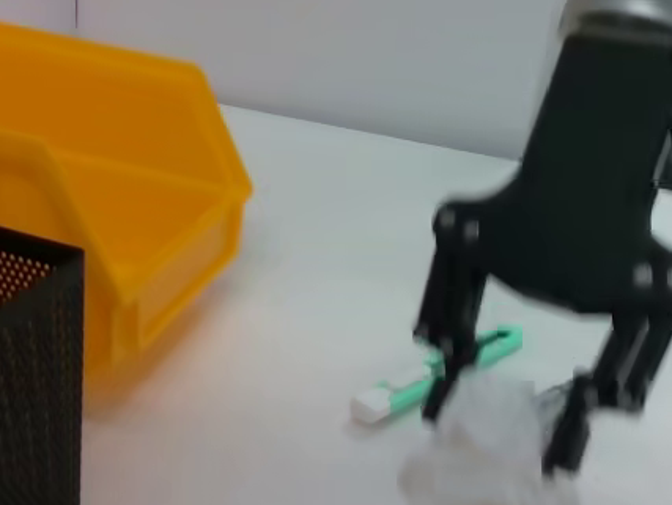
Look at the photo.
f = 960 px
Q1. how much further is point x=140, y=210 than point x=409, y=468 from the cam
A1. 103 millimetres.

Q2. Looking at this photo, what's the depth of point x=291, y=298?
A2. 526 millimetres.

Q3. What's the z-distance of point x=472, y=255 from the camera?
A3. 343 millimetres.

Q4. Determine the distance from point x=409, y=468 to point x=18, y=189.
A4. 193 millimetres.

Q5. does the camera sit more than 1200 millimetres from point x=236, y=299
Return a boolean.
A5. False

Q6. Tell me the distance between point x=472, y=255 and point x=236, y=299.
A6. 203 millimetres.

